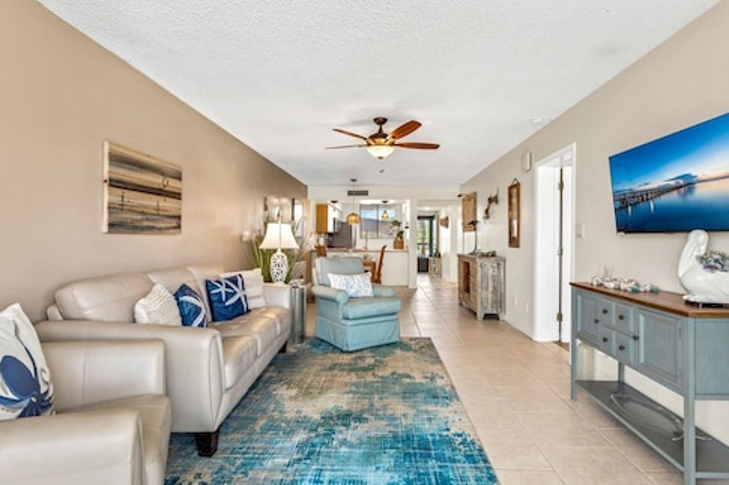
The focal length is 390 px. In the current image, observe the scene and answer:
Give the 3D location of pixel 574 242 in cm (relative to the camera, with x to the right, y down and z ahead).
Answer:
(193, 0, 353)

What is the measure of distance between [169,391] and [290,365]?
1.66 meters

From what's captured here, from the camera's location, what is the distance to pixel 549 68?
2742mm

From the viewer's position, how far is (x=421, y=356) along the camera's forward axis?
4013 mm

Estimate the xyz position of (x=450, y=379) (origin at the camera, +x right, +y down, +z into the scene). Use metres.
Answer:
(0.75, 1.18, 3.38)

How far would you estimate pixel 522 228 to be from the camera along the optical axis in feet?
16.0

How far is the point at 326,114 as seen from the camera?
387 cm

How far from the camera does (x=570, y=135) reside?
358 cm

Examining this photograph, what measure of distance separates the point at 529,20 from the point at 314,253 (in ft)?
23.2

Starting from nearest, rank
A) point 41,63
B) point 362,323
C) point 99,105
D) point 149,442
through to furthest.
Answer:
point 149,442, point 41,63, point 99,105, point 362,323

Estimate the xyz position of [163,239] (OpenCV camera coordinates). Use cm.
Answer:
(-168, -3, 338)

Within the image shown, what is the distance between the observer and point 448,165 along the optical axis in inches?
252

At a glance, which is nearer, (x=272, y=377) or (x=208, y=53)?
(x=208, y=53)

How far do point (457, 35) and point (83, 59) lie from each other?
2.27 meters

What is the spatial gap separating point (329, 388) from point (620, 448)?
200 cm

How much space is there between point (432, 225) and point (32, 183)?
41.4ft

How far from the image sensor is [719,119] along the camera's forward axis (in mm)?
1906

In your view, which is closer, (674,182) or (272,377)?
(674,182)

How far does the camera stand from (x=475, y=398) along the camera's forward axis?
9.72ft

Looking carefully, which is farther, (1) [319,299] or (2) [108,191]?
(1) [319,299]

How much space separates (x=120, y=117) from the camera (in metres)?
2.82

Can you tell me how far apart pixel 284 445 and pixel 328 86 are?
257 cm

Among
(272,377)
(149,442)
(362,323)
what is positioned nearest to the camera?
(149,442)
